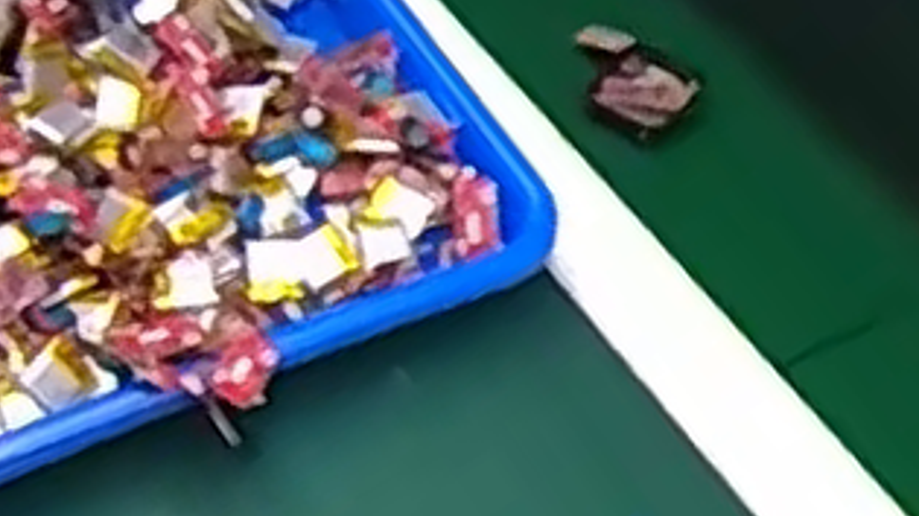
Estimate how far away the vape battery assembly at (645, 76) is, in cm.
71.7
